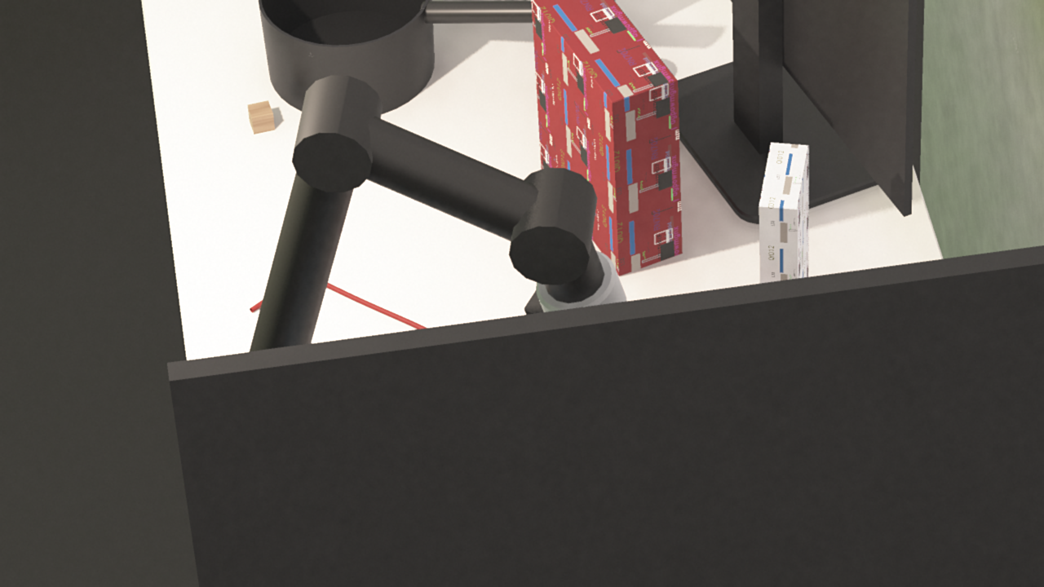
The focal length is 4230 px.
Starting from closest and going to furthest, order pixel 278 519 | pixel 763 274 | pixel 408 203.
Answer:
1. pixel 278 519
2. pixel 763 274
3. pixel 408 203

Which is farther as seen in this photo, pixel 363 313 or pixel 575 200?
pixel 363 313

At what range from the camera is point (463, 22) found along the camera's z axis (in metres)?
4.092

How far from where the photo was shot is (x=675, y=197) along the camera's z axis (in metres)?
3.913

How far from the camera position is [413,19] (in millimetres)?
4085

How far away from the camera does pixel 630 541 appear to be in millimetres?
3361

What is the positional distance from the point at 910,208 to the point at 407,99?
57.2 cm

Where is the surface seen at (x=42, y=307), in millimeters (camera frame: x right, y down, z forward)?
(-597, 18, 5265)

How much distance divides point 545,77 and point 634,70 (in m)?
0.146

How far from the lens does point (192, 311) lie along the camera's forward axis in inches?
155.06

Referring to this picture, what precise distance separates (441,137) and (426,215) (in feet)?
0.370

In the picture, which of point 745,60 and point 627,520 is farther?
point 745,60

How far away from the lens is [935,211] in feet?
16.274

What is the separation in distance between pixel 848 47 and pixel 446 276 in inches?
17.43

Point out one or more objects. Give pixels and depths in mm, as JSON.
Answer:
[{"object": "cube", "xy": [261, 117], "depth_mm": 4106}, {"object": "monitor", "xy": [810, 98], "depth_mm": 3948}]

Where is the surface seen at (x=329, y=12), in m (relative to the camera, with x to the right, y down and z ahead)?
(-0.193, -0.282, 4.238)

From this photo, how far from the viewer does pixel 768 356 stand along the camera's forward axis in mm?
3243

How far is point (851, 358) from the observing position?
325.7cm
